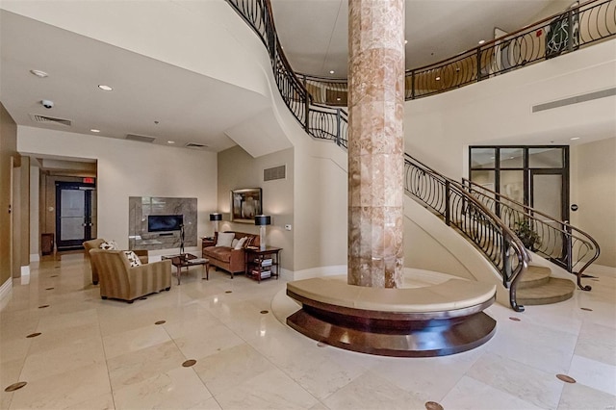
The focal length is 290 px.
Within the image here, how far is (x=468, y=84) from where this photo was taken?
6887 millimetres

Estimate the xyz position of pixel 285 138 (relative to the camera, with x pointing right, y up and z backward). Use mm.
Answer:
(-470, 1391, -6051)

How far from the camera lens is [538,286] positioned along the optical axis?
17.1 ft

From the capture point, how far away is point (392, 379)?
2.60 m

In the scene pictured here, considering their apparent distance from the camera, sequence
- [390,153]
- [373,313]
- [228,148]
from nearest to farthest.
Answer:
[373,313]
[390,153]
[228,148]

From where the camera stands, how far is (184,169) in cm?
891

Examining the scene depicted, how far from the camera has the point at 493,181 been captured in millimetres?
7438

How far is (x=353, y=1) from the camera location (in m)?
3.94

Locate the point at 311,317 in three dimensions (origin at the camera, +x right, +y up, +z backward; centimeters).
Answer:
(4, -139, -360)

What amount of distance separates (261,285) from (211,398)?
3502 mm

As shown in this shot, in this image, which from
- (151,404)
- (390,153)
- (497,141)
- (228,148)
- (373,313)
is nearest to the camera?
(151,404)

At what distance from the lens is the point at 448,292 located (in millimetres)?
3311

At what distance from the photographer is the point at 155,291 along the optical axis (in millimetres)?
5125

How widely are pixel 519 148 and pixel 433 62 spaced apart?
463 cm

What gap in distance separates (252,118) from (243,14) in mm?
1885

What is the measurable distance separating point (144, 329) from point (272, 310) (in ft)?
5.53

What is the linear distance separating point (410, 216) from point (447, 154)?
2.32 meters

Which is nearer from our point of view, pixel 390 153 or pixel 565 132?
pixel 390 153

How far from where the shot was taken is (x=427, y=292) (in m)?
3.30

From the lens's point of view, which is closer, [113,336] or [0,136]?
[113,336]

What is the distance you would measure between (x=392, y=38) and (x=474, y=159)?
497 cm

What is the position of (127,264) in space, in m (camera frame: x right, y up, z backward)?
(-2.89, -0.95, -4.66)

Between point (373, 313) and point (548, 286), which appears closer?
point (373, 313)
